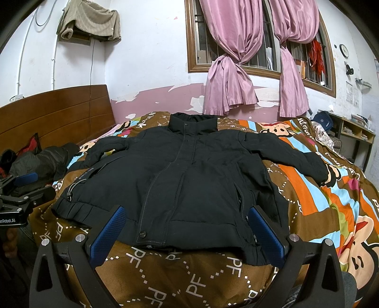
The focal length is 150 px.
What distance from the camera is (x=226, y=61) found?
3.297 ft

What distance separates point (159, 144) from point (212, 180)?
34.7 centimetres

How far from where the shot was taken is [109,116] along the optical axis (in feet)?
4.267

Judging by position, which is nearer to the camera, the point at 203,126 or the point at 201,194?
the point at 201,194

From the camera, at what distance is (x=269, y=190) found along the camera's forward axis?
0.796ft

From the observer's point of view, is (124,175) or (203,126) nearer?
(124,175)

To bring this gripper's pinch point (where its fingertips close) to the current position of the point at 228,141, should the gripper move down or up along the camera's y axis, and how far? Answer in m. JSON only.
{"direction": "up", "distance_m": 0.130}

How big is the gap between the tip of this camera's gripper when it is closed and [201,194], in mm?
104

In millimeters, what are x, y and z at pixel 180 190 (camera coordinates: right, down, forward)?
(-12, 43, 250)

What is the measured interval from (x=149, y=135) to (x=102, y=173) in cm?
38.6

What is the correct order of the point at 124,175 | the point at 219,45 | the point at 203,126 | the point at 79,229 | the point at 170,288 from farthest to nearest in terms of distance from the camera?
the point at 219,45 > the point at 203,126 > the point at 124,175 > the point at 79,229 > the point at 170,288

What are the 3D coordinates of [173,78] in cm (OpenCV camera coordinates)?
(-13.2, -80.9, 117.8)

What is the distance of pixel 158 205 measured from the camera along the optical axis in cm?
22.2

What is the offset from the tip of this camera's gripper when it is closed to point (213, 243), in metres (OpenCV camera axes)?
(0.032, 0.064, 0.035)

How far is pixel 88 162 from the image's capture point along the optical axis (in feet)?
1.619

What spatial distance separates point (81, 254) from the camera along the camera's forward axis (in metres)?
0.048

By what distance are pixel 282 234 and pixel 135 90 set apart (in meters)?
1.552

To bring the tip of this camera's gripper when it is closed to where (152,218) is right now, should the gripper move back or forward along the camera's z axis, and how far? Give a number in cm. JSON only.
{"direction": "forward", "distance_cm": 7.5}

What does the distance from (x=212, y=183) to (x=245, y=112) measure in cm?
120.4

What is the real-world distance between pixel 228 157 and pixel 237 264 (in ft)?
1.058

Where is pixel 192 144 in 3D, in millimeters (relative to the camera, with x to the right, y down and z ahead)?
(23, -83, 586)

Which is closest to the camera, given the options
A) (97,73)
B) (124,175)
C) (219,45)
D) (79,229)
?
(79,229)

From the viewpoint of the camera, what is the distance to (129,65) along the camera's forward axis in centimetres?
113.4

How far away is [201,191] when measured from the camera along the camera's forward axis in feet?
0.785

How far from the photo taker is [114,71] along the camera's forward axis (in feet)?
3.818

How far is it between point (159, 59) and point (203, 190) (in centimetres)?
138.1

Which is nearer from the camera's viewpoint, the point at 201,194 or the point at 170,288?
the point at 170,288
